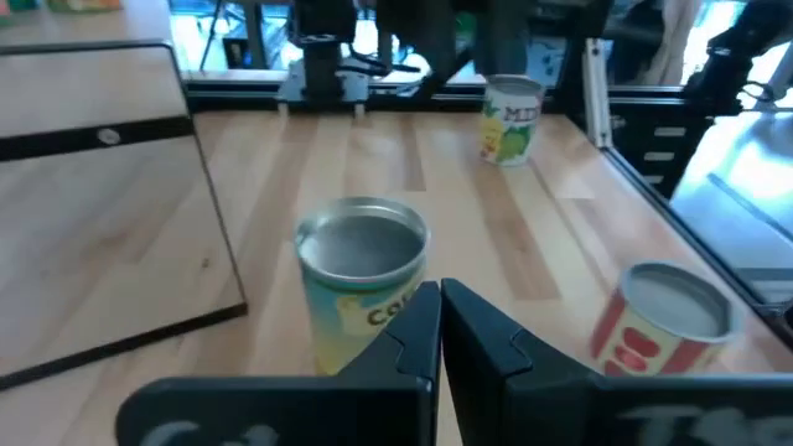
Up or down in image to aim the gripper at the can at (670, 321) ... down
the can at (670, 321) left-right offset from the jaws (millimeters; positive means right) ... +138
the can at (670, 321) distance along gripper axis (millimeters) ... 92
